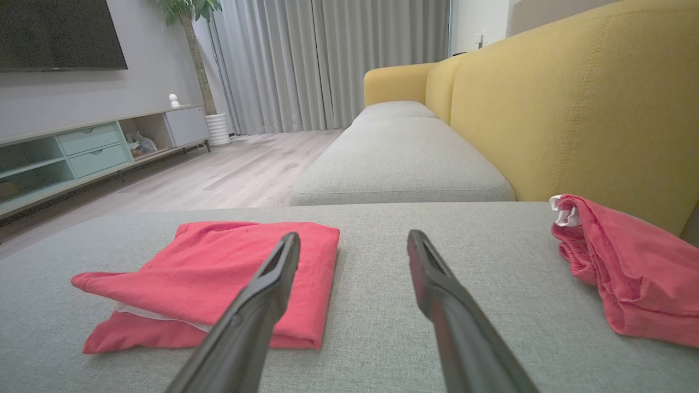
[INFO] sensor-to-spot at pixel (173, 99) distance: 2.7 m
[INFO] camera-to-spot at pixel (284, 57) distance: 3.4 m
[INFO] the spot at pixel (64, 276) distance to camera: 0.3 m
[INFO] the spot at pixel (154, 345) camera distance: 0.2 m
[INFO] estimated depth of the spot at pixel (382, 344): 0.2 m
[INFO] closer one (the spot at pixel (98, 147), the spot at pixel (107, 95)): The spot at pixel (98, 147)
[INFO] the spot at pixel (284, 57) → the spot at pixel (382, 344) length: 3.9 m
